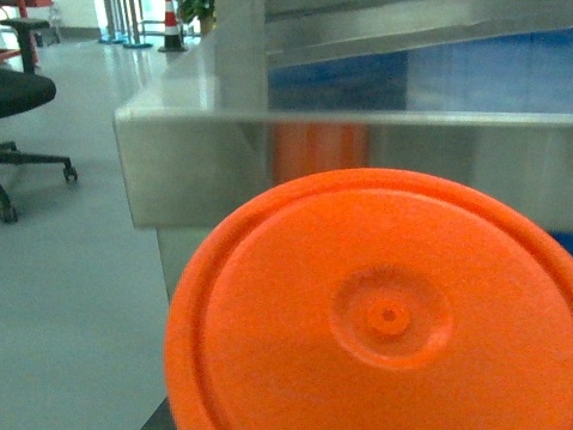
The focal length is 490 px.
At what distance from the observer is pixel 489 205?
0.211ft

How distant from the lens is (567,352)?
5.9cm

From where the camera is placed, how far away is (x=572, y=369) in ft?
0.191

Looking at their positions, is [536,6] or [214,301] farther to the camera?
[536,6]

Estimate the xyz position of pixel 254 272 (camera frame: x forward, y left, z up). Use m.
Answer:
(0.063, 0.004, -0.008)

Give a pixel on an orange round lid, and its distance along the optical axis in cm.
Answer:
(396, 346), 6.2 cm

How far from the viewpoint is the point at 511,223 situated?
6.3 centimetres

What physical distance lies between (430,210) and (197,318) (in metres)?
0.034

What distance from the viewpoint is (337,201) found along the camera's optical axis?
0.215 ft

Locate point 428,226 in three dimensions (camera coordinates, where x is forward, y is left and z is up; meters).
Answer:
(0.064, -0.019, -0.002)

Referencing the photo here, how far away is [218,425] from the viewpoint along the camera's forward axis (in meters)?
0.059

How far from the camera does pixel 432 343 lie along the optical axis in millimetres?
61

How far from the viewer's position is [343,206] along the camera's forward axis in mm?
65

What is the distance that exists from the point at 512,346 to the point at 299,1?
698mm

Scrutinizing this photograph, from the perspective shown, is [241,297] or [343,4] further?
[343,4]

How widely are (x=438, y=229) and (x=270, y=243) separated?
0.88 inches
